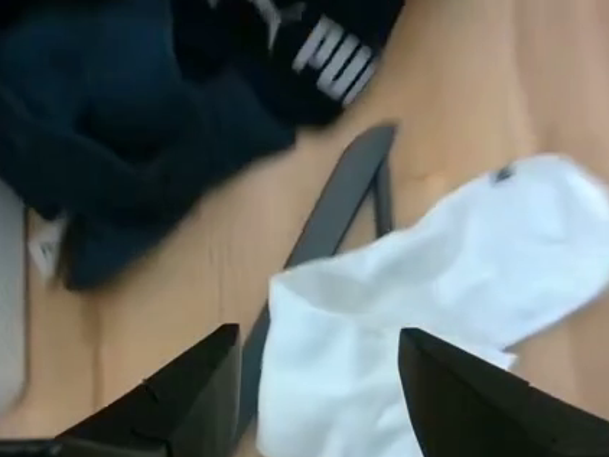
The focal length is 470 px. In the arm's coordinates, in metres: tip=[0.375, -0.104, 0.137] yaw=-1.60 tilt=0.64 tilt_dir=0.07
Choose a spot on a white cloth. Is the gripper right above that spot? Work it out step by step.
White cloth: at (446, 312)
Where the gripper would land: (319, 373)
Error right in the picture ≈ 0.061 m
Error up in the picture ≈ 0.028 m
Picture right, in the arm's axes = (cos(yaw), sin(yaw)) = (cos(-1.60), sin(-1.60)) = (-0.029, -1.000)
Picture up, in the arm's axes = (-sin(yaw), cos(yaw)) = (1.000, -0.029)
Move = error right × picture right + error up × picture up = 0.061 × (-0.029, -1.000) + 0.028 × (1.000, -0.029) = (0.026, -0.062) m
Goal = tip + move = (0.375, -0.104) + (0.026, -0.062) = (0.401, -0.166) m
Length of the move = √(0.026² + (-0.062)²) = 0.067 m
Lined up (within 0.02 m)? 0.067 ≥ 0.02, so no
